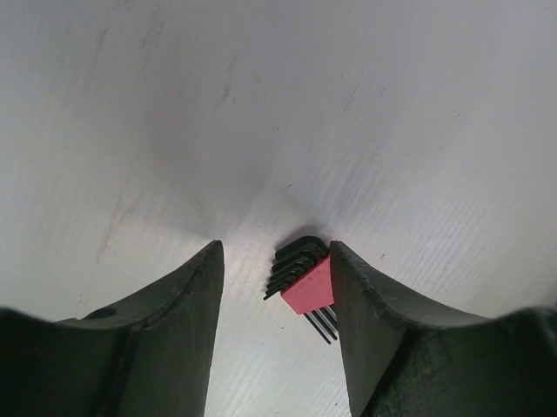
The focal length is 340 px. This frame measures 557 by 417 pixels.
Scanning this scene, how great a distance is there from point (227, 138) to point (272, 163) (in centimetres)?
2.2

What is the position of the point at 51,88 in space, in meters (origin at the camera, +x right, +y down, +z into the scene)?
(-0.090, -0.048, 0.132)

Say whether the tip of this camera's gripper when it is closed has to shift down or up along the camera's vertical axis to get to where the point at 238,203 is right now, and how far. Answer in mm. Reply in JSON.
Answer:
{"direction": "up", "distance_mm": 21}

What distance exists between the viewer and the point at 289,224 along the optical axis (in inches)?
6.28

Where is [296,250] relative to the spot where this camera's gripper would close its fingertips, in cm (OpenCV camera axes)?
(0.9, 0.1, 1.1)

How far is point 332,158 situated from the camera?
0.490ft

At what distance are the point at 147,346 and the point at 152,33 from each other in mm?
115

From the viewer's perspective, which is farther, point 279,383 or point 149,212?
point 279,383

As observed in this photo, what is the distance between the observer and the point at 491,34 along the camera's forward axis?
135 millimetres

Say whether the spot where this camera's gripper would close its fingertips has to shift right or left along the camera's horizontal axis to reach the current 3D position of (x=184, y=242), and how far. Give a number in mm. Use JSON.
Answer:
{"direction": "left", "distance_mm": 44}

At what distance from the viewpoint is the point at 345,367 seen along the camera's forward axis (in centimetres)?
11.4

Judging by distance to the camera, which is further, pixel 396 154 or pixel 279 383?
pixel 279 383

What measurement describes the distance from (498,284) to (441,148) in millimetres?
86

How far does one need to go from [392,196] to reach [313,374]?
11.4cm

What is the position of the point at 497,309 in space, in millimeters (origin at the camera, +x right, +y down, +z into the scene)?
(120, 56, 187)

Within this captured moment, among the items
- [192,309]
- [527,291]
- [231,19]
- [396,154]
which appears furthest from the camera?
[527,291]

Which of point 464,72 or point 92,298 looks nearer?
point 464,72

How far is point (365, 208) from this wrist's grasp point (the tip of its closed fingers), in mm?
47

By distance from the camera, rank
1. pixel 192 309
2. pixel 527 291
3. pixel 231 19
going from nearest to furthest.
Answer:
pixel 192 309, pixel 231 19, pixel 527 291

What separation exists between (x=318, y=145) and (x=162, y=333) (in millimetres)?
102

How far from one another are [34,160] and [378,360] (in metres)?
0.15

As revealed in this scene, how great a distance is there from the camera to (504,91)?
143 mm

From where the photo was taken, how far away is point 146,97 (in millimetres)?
135

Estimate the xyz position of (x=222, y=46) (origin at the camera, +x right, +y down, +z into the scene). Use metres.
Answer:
(-0.023, -0.063, 0.130)

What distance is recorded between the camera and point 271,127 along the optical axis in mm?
143

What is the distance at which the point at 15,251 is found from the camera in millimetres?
156

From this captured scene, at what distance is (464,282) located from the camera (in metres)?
0.18
